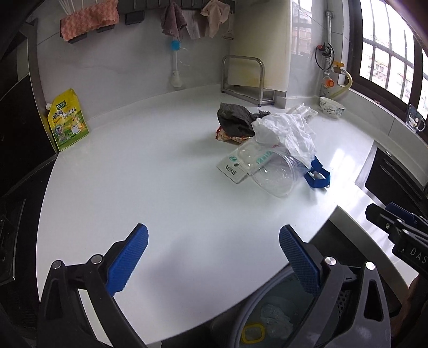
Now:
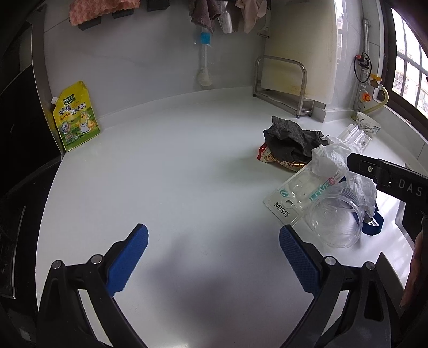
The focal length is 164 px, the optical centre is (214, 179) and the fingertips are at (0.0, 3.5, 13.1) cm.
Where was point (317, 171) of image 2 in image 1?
[259, 140]
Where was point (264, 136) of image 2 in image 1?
[218, 119]
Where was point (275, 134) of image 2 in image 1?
[222, 115]
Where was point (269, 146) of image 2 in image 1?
[222, 127]
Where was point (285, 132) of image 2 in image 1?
[230, 113]
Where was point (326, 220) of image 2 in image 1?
[271, 176]
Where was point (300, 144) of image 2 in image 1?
[243, 121]
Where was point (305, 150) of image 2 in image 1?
[250, 125]
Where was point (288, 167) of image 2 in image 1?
[239, 141]
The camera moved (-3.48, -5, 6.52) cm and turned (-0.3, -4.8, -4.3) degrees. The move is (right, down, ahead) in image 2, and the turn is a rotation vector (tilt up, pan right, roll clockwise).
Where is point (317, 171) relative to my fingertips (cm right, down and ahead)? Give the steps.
Match in image 1: (259, 140)
Lens distortion: too large to triangulate
Estimated depth ≈ 17.5 cm
Right of the camera ≈ 12.9 cm
Down from the camera ≈ -1.0 cm
From the fingertips = (right, down, depth) - fingertips = (12.9, -1.0, 17.5) - (0.0, 3.5, 13.1) = (12.9, -4.5, 4.4) cm
Would the fingertips close on that exact spot? no
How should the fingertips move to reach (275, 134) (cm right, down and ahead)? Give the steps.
Match in image 1: (222, 115)
Lens distortion: too large to triangulate
Estimated depth ≈ 19.7 cm
Right of the camera ≈ 7.9 cm
Down from the camera ≈ -5.9 cm
From the fingertips = (right, down, depth) - fingertips = (7.9, -5.9, 19.7) - (0.0, 3.5, 13.1) = (7.9, -9.4, 6.6) cm
Would the fingertips close on that exact spot? no
